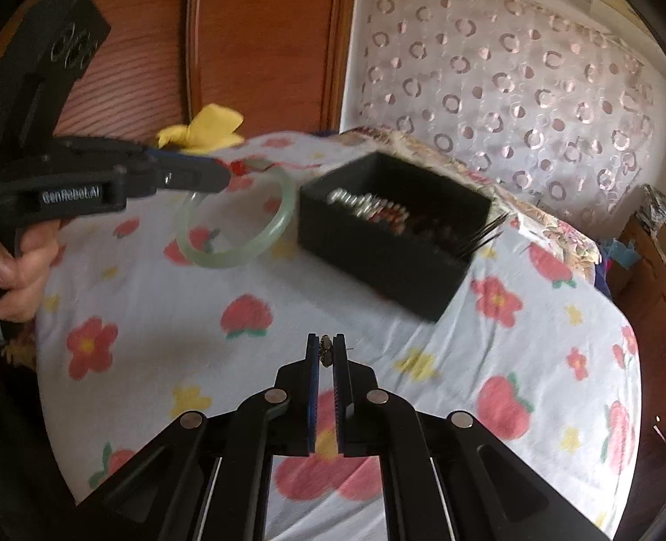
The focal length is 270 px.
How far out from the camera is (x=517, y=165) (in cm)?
150.9

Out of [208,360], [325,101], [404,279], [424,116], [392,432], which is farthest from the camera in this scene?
[424,116]

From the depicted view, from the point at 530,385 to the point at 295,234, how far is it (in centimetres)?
23.4

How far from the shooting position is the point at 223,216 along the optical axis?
253 millimetres

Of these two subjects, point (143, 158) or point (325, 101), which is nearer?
point (143, 158)

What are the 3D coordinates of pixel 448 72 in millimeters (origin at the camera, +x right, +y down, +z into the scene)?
(833, -1407, 1420)

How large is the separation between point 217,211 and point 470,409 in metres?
0.280

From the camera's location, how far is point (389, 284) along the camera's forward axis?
0.186 metres

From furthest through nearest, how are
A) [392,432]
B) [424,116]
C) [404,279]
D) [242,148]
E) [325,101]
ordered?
[424,116] → [325,101] → [242,148] → [404,279] → [392,432]

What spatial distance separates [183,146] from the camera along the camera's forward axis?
58.5 centimetres

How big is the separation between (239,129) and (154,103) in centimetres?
36.5

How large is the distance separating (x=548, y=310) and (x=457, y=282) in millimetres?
151

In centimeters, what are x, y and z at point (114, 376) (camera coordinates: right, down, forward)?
(-14.3, 6.9, 12.5)

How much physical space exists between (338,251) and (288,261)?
43 mm

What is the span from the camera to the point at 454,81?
144.2 cm

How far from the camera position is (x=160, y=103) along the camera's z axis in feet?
1.944

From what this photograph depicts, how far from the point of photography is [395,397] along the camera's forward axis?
0.251 ft

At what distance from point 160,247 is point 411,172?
252 millimetres

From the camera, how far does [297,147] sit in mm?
403

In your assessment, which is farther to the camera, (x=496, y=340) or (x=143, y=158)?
(x=496, y=340)

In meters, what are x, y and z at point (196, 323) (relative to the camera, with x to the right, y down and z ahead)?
(-0.092, 0.035, 0.165)

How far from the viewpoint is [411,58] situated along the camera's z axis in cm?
150.3

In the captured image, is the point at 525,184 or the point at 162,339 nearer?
the point at 162,339
